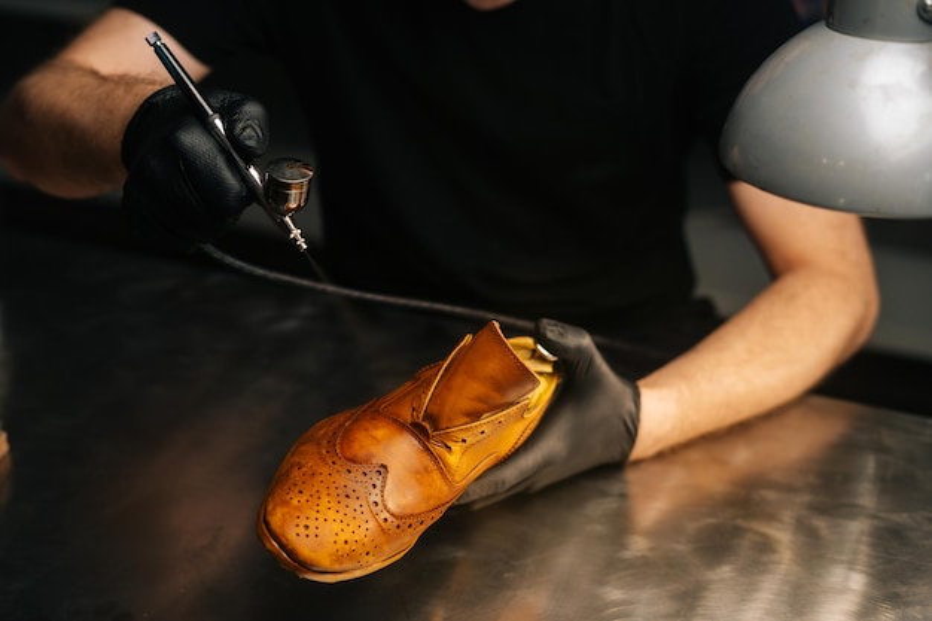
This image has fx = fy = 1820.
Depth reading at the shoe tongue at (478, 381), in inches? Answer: about 42.2 inches
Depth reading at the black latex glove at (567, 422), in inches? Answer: about 45.6 inches
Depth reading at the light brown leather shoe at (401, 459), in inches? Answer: about 41.7 inches
